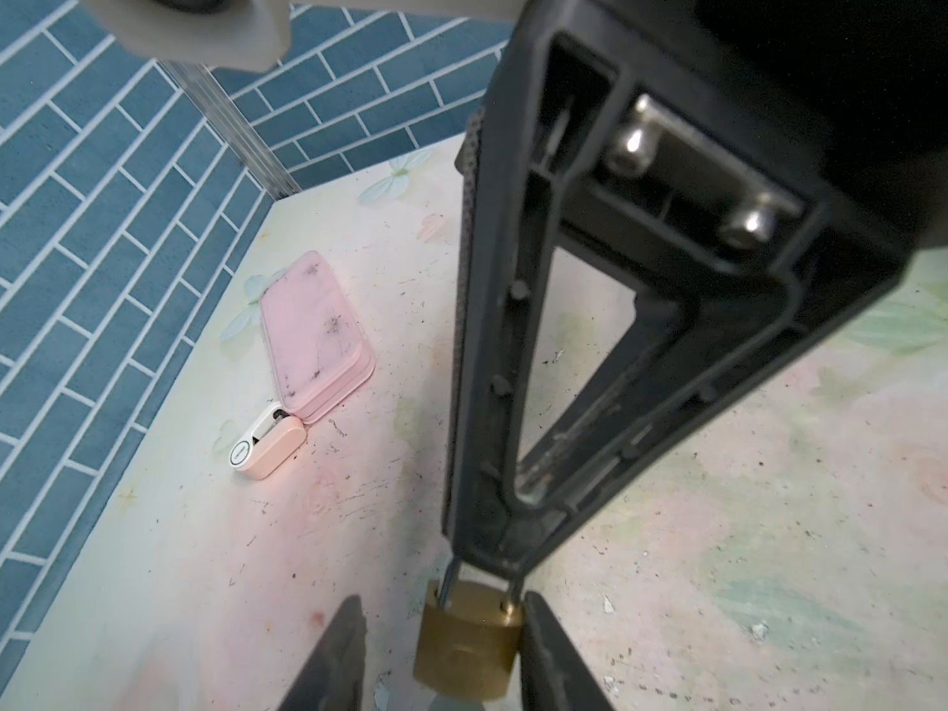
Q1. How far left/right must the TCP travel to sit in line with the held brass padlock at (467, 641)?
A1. right: 0.7 centimetres

